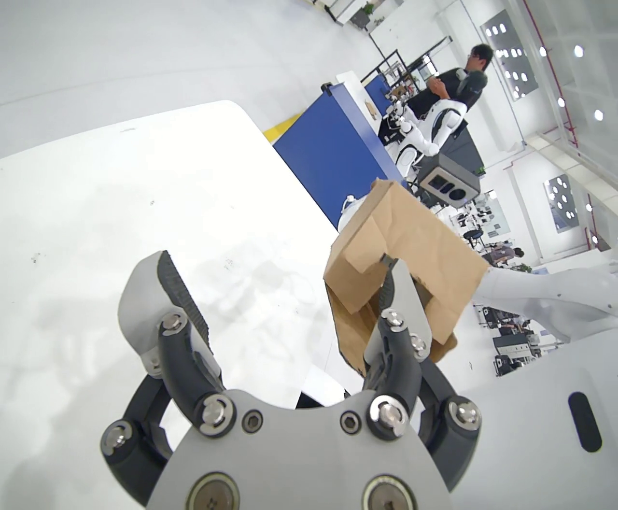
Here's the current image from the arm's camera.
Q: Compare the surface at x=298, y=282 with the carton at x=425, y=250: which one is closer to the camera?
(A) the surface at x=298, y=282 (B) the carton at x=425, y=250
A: B
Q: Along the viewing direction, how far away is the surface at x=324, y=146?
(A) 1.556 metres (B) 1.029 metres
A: B
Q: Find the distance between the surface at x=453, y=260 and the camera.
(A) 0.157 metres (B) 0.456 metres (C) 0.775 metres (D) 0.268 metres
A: A
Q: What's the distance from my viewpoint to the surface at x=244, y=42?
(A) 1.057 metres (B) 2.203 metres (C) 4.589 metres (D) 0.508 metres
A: B
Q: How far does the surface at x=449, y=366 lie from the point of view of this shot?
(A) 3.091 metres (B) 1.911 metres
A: A
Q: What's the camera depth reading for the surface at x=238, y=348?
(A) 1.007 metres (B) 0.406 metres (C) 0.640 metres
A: B
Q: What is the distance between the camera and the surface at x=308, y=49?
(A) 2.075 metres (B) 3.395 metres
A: B
